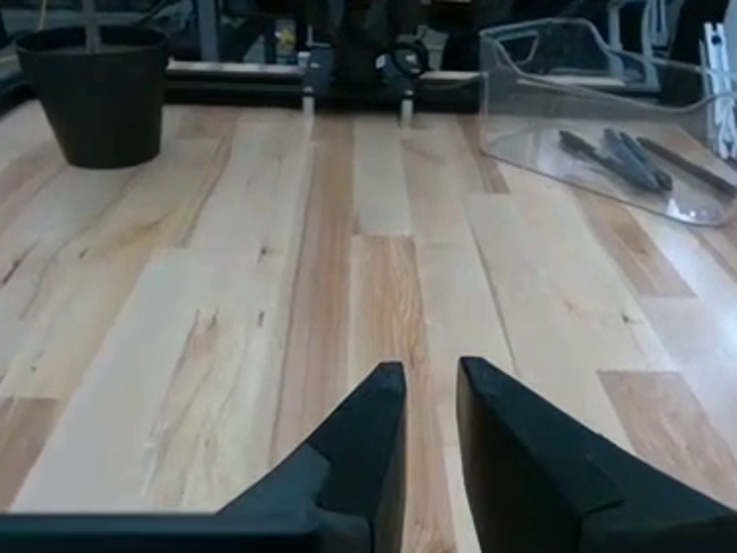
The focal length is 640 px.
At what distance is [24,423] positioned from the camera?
11.23 inches

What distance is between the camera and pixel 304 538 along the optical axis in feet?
0.11

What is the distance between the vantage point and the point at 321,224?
46.3 centimetres

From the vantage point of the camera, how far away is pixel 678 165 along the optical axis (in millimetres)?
510

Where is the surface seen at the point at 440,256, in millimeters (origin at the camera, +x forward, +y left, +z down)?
(433, -49, -13)

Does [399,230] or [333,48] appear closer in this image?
[399,230]

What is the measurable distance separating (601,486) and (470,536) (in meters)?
0.20

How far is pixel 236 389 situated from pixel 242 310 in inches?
2.65

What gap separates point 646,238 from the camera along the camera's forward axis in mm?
467

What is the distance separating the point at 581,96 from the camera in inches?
20.41

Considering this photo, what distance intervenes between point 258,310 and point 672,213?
0.34 metres

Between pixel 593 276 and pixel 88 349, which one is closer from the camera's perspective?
pixel 88 349

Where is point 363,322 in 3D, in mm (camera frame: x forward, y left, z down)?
(363, 3, 26)

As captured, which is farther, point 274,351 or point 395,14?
point 395,14

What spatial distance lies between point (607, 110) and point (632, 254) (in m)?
0.14

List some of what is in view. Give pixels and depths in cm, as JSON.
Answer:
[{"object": "pens", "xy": [625, 159], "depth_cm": 52.8}]

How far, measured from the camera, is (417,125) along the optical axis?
663mm

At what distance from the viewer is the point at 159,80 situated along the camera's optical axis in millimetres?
530
